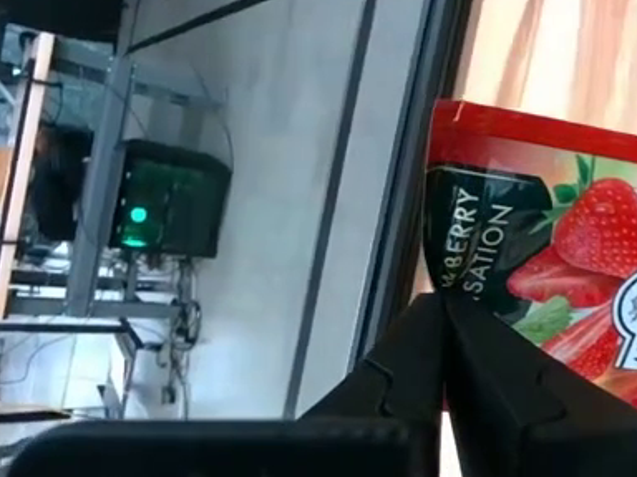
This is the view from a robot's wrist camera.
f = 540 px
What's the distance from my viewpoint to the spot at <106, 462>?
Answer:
about 4 cm
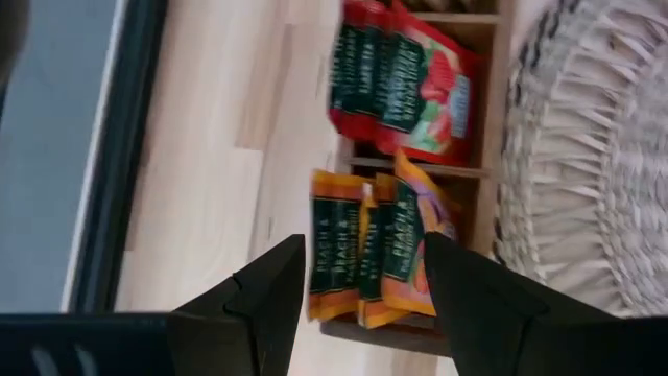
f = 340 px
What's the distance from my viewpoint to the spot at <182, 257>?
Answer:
about 23 cm
